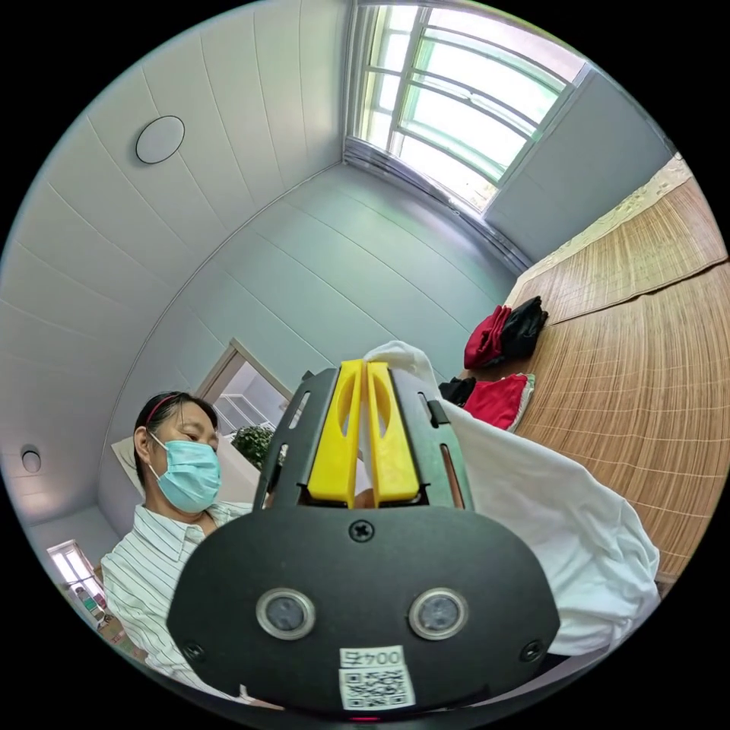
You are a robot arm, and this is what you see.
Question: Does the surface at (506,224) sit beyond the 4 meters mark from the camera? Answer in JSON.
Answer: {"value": false}

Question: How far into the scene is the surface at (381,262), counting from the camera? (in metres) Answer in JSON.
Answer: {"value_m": 2.32}

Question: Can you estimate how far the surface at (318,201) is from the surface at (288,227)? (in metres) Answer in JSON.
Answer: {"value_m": 0.60}

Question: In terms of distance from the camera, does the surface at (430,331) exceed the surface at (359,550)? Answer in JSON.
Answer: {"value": true}

